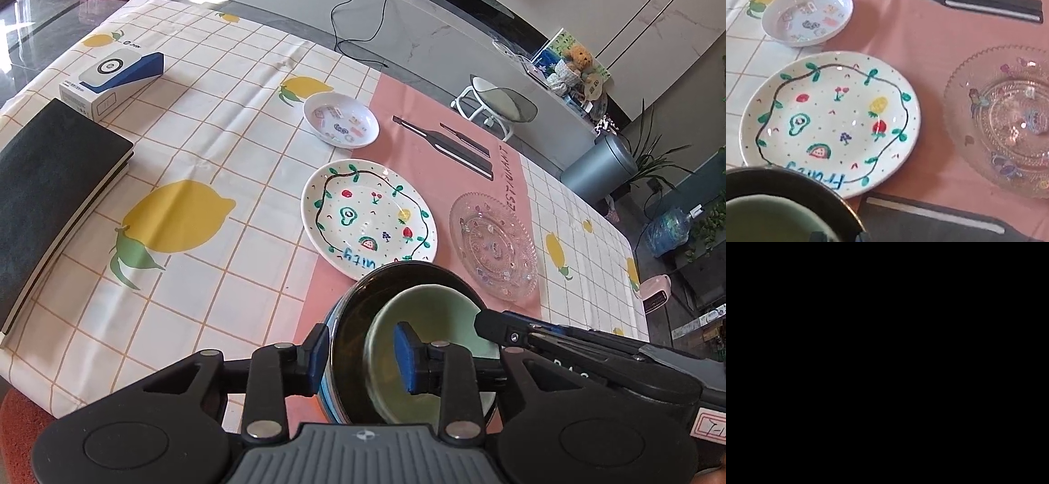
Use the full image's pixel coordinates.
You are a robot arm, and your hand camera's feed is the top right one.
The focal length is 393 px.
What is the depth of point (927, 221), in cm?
26.5
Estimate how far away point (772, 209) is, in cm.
16.5
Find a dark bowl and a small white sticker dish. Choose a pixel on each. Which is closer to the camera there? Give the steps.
Dark bowl: at (755, 178), depth ~ 17.1 cm
Small white sticker dish: at (807, 11), depth ~ 40.1 cm
Comparison: 17.1 < 40.1
Answer: dark bowl
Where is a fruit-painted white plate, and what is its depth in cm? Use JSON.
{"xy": [831, 121], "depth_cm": 31.4}
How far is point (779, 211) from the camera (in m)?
0.164
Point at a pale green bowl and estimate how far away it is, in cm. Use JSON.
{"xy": [745, 241], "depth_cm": 16.7}
